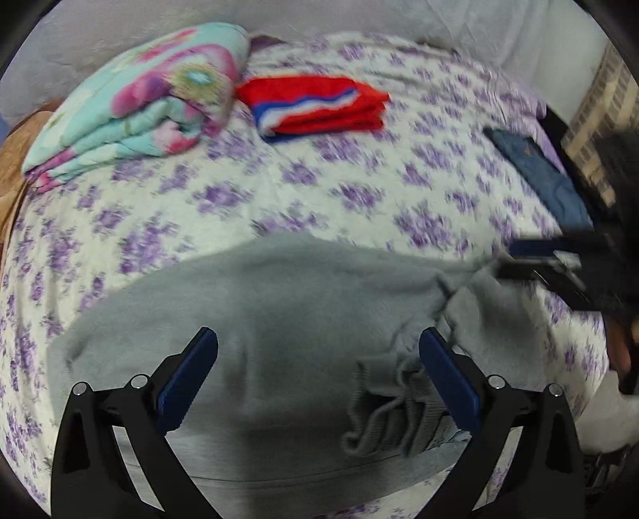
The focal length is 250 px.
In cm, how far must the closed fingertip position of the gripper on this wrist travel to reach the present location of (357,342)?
7.2

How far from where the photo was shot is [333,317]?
7.60 inches

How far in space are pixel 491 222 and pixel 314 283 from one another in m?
0.280

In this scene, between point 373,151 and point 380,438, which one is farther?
point 373,151

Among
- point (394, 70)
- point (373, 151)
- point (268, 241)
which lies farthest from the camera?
point (394, 70)

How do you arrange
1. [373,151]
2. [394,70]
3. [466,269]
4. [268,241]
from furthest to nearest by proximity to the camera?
[394,70]
[373,151]
[466,269]
[268,241]

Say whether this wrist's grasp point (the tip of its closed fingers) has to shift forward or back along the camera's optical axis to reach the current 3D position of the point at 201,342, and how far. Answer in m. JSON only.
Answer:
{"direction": "back", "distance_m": 0.036}

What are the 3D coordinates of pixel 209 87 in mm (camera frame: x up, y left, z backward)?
(229, 141, -237)

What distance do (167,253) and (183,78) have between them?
0.747 feet

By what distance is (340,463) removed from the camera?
140 millimetres

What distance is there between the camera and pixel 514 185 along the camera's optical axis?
0.365 meters

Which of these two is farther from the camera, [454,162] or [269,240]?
[454,162]

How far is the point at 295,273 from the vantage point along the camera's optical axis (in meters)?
0.206

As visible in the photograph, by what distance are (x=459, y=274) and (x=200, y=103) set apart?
1.204ft

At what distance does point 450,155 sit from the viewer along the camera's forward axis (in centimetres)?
35.7

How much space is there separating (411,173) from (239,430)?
0.357 metres

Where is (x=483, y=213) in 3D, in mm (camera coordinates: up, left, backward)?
(72, -243, -295)

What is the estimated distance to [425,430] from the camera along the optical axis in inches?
4.97

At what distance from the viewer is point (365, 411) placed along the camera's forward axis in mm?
150

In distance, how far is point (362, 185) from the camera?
0.288 metres

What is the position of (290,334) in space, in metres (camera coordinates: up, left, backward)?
(-0.054, 0.020, -0.180)

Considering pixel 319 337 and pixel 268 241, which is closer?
pixel 319 337

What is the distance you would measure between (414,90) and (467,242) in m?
0.434

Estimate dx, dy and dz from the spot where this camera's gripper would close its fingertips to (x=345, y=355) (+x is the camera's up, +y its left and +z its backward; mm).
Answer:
(-38, -23, -51)

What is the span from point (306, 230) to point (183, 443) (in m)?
0.224

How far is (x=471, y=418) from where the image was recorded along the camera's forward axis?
5.5 centimetres

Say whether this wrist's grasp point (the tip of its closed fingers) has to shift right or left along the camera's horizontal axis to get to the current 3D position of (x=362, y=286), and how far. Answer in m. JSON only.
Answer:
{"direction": "right", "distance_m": 0.040}
